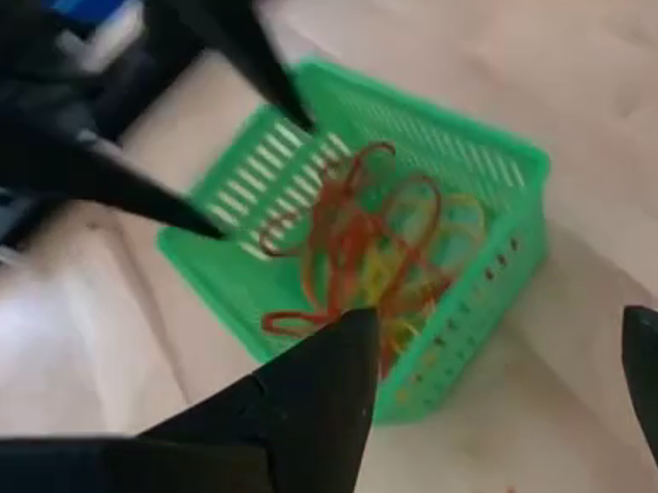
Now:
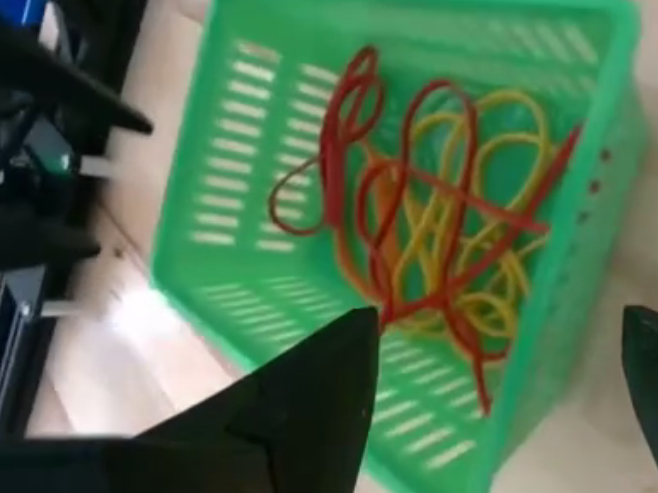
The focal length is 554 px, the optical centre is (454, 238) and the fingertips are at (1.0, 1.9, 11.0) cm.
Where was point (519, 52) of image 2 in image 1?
[483, 171]
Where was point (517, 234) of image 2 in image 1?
[441, 291]
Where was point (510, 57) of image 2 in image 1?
[477, 173]
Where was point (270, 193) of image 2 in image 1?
[262, 224]
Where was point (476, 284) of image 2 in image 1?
[402, 316]
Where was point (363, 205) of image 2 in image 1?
[340, 241]
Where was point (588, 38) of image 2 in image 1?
[521, 173]
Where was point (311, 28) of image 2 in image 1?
[347, 112]
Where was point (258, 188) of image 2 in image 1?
[254, 216]
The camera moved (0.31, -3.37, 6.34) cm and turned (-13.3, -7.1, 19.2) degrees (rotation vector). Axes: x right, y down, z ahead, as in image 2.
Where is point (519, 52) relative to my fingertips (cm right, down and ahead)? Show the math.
In image 1: (483, 171)
Lens distortion: small
Corrected for the turn = (483, 171) rotated by (13.3, 7.1, -19.2) degrees = (507, 17)
Disparity in y = 17 − 52 = -35 px
Pixels from centre = 17 − 238 = -221 px
Depth = (focal length × move down − pixels from centre × move ahead) ÷ disparity = (554 × (-3.37) − (-221) × 6.34) ÷ (-35) = (-1866.98 − (-1401.14)) ÷ (-35) = -465.84 ÷ (-35) = 13.3 cm
Right of the camera = (x − centre x) × depth ÷ focal length = (519 − 454) × 13.3 ÷ 554 = 1.6 cm
Down from the camera = (y − centre y) × depth ÷ focal length = (52 − 238) × 13.3 ÷ 554 = -4.5 cm
Offset = (right, down, depth) − fingertips = (1.6, -4.5, 13.3) − (1.0, 1.9, 11.0) = (0.6, -6.4, 2.3) cm
Between the fingers? no
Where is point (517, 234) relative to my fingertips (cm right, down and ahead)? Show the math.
In image 1: (441, 291)
Lens distortion: small
Corrected for the turn = (441, 291) rotated by (13.3, 7.1, -19.2) degrees = (506, 154)
Disparity in y = 154 − 234 = -80 px
Pixels from centre = 154 − 238 = -84 px
Depth = (focal length × move down − pixels from centre × move ahead) ÷ disparity = (554 × (-3.37) − (-84) × 6.34) ÷ (-80) = (-1866.98 − (-532.56)) ÷ (-80) = -1334.42 ÷ (-80) = 16.7 cm
Right of the camera = (x − centre x) × depth ÷ focal length = (517 − 454) × 16.7 ÷ 554 = 1.9 cm
Down from the camera = (y − centre y) × depth ÷ focal length = (234 − 238) × 16.7 ÷ 554 = -0.1 cm
Offset = (right, down, depth) − fingertips = (1.9, -0.1, 16.7) − (1.0, 1.9, 11.0) = (0.9, -2.0, 5.7) cm
Between the fingers? no
